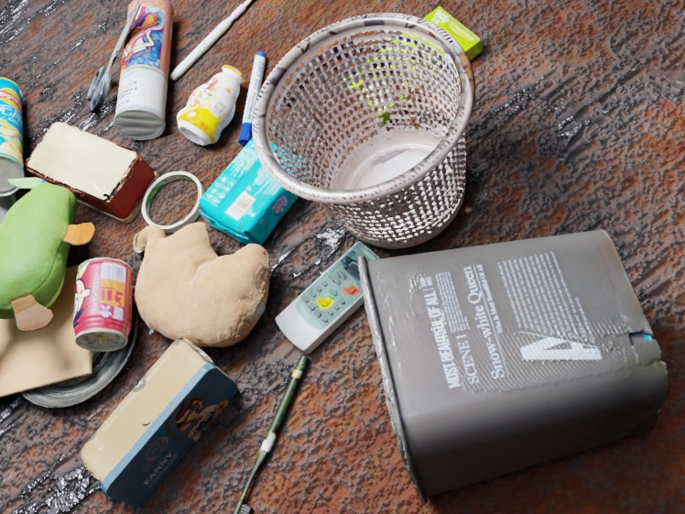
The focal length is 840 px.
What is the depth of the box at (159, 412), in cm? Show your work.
Edges: (212, 360), (101, 488)
Actual size ≈ 18.0 cm
Size in pixels = sqrt((212 - 101)^2 + (488 - 360)^2) = 169 px
Depth = focal length * actual size / size in pixels = 840 * 18.0 / 169 = 89.5 cm
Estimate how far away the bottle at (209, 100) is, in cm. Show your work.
Edges: (238, 69), (189, 140)
Actual size ≈ 11.4 cm
Size in pixels = sqrt((238 - 189)^2 + (140 - 69)^2) = 86 px
Depth = focal length * actual size / size in pixels = 840 * 11.4 / 86 = 111.3 cm
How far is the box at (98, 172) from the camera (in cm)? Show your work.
Edges: (37, 144), (143, 196)
Actual size ≈ 15.9 cm
Size in pixels = sqrt((143 - 37)^2 + (196 - 144)^2) = 118 px
Depth = focal length * actual size / size in pixels = 840 * 15.9 / 118 = 113.2 cm
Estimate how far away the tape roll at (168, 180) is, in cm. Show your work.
Edges: (141, 202), (200, 201)
Actual size ≈ 7.6 cm
Size in pixels = sqrt((200 - 141)^2 + (202 - 201)^2) = 59 px
Depth = focal length * actual size / size in pixels = 840 * 7.6 / 59 = 108.2 cm
